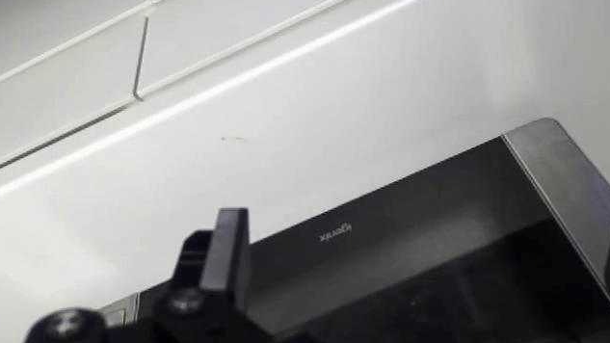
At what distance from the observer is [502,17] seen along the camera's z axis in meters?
0.450

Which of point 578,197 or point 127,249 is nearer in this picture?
point 578,197

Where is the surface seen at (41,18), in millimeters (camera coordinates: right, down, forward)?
(-329, -192, 883)

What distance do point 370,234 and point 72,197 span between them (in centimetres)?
21.5

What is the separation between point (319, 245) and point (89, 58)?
0.313 m

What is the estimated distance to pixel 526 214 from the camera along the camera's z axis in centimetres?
43.5

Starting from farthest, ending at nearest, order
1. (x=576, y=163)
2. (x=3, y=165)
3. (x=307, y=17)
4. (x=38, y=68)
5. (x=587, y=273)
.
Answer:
1. (x=38, y=68)
2. (x=3, y=165)
3. (x=307, y=17)
4. (x=576, y=163)
5. (x=587, y=273)

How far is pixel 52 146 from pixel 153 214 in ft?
0.290

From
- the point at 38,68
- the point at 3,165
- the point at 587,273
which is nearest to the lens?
the point at 587,273

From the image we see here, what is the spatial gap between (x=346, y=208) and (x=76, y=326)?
1.331 feet

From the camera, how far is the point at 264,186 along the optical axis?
517mm

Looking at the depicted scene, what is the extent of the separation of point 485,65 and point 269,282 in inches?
8.25

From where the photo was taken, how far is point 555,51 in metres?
0.467

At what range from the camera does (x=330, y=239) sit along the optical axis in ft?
1.633

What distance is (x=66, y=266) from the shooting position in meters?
0.548

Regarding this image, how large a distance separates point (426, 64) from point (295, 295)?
0.583 ft

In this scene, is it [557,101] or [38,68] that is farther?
[38,68]

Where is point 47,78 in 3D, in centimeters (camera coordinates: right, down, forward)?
(-24.5, -8.9, 67.2)

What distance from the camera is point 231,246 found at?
14.6 cm

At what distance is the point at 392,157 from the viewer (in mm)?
509

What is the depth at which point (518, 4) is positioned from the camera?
0.446m

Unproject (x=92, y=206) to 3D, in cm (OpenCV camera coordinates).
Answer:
(-15.5, 2.5, 51.7)

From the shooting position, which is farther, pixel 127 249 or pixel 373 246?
pixel 127 249
